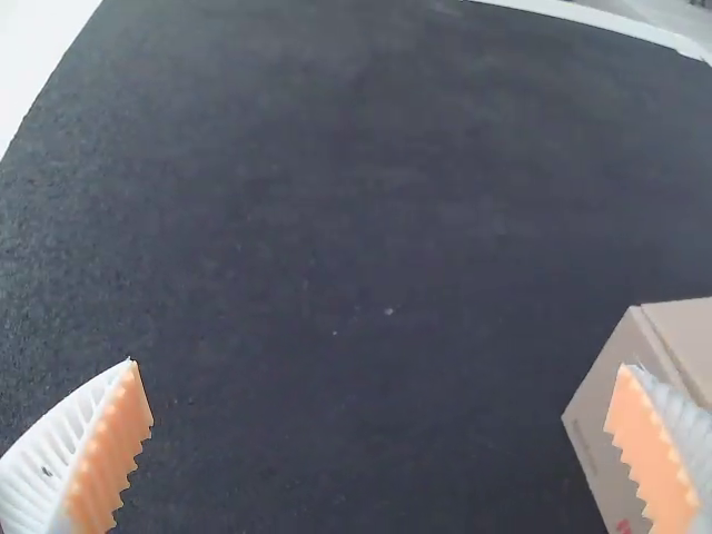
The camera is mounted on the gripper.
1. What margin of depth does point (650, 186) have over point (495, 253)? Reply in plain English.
Around 11.7 centimeters, I think.
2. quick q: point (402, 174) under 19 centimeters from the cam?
no
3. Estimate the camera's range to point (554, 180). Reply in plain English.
49.4 centimeters.
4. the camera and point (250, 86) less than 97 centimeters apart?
yes
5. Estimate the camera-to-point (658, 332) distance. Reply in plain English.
Depth: 24.1 centimeters.
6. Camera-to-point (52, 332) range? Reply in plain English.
Close to 29.6 centimeters.
